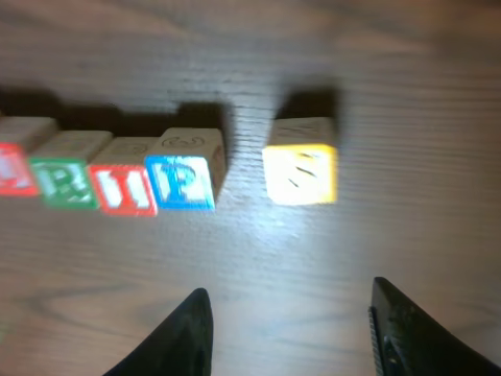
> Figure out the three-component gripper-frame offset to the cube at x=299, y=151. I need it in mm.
right by 8, up by 23, forward by 69
